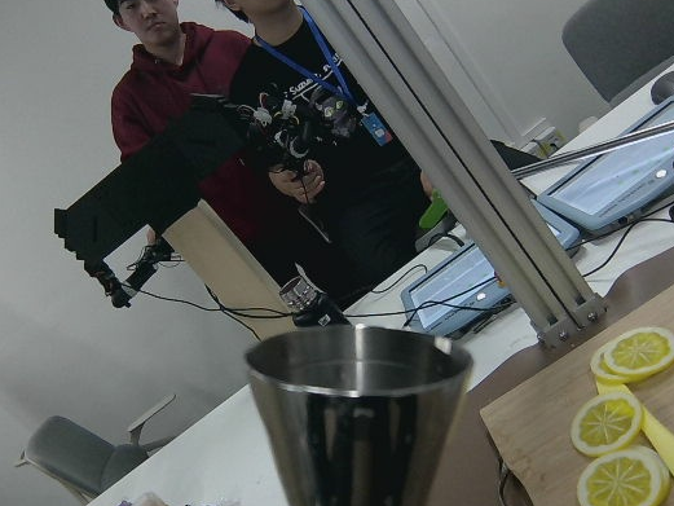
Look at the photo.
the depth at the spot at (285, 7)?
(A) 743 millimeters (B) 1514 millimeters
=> (B) 1514 millimeters
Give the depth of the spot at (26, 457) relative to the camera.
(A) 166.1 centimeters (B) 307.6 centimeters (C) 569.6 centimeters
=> (A) 166.1 centimeters
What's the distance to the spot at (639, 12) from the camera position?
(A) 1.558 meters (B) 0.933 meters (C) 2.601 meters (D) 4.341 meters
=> (A) 1.558 meters
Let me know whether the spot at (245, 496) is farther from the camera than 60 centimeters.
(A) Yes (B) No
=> (A) Yes
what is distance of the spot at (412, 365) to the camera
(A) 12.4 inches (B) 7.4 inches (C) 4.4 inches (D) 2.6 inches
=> (B) 7.4 inches
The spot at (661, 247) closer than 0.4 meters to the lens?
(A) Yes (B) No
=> (B) No
